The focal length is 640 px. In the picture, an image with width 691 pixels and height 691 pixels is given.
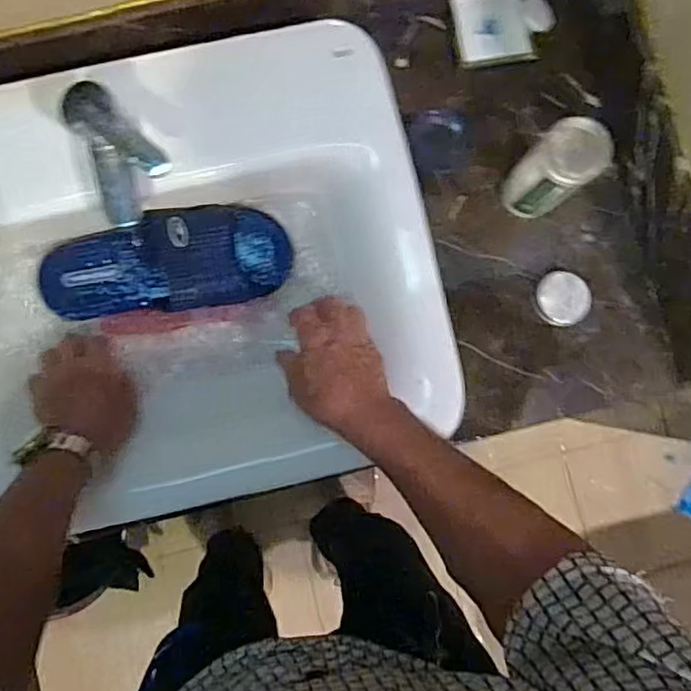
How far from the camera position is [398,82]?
0.76m

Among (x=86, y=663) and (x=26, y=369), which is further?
(x=86, y=663)

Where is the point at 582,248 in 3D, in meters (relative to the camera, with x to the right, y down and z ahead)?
(0.274, -0.114, 0.755)

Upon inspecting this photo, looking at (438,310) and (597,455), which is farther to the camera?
(597,455)

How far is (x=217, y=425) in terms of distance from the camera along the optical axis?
0.69 meters

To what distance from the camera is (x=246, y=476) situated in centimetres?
69.9

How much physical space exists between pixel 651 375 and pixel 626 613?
425mm

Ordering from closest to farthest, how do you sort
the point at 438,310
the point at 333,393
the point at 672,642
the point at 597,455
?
the point at 672,642 → the point at 333,393 → the point at 438,310 → the point at 597,455

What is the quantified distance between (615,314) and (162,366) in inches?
20.52

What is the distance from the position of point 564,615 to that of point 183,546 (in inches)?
44.71

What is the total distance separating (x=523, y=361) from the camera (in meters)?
0.75

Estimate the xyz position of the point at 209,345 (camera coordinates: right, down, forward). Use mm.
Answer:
(-153, -1, 703)

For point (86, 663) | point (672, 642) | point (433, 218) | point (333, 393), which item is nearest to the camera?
point (672, 642)

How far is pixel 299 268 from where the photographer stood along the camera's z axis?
0.71m

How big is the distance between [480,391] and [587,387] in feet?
0.40

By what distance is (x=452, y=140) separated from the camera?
2.440ft

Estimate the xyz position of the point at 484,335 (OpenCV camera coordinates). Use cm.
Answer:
(16.0, -1.3, 75.1)

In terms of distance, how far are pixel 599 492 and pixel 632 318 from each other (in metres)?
0.81

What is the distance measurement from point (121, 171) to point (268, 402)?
28.9 cm

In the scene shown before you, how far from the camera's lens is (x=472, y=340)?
75.3 centimetres

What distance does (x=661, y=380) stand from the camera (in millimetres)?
750

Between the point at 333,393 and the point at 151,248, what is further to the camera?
the point at 151,248

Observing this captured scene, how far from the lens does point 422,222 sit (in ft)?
2.12
